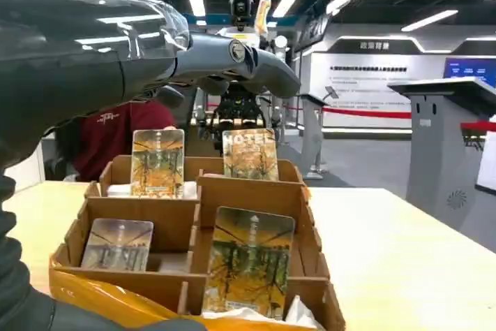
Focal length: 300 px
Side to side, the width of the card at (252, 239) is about 5 cm.
